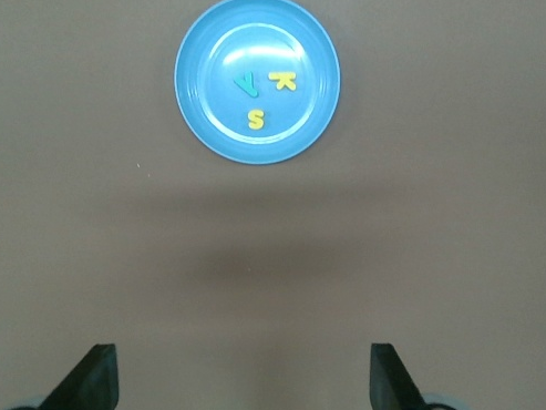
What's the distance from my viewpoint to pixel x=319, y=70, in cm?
51.5

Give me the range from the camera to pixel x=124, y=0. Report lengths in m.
0.505

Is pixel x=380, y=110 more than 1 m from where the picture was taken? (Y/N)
N

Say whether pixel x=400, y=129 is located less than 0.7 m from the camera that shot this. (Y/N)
Y

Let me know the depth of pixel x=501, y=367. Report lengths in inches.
24.8

